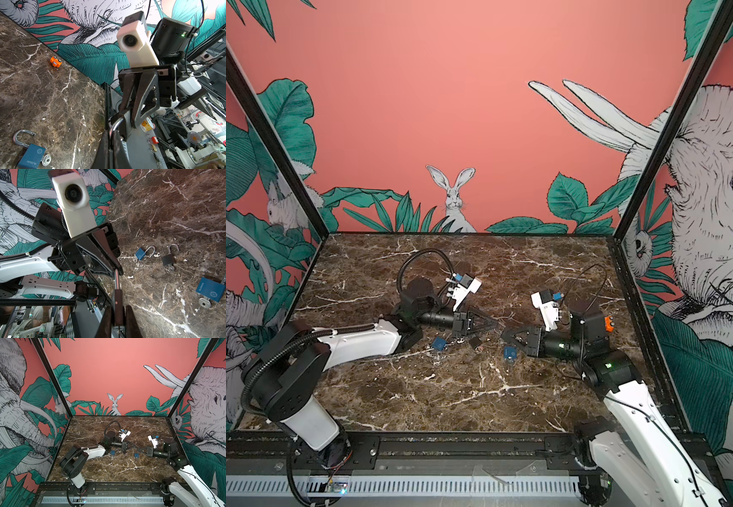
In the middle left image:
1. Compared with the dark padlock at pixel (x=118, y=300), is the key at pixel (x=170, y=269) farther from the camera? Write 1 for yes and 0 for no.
1
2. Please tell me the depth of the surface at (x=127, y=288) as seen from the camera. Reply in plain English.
It's 15.1 inches away.
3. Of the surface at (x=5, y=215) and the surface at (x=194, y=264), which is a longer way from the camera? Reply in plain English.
My answer is the surface at (x=5, y=215).
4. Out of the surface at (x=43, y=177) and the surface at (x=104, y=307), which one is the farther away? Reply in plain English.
I think the surface at (x=43, y=177).
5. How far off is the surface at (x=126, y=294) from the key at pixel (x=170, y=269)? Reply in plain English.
Around 7.6 inches, point to point.
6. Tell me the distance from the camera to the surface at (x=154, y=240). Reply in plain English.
Roughly 13.5 inches.
